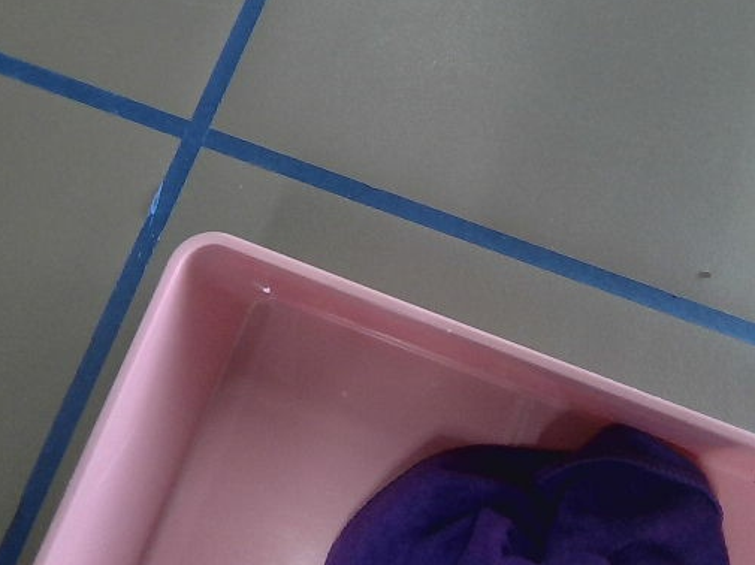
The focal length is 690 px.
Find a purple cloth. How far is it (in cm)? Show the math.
Pixel: (541, 516)
Edges: (364, 506), (719, 506)
Size in the image = 719 - 364 = 355 px
True size: about 15.8 cm
Depth = focal length * true size / size in the image = 690 * 15.8 / 355 = 30.7 cm
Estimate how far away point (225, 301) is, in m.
0.29
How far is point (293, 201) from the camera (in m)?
0.34
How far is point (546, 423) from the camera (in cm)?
32.4
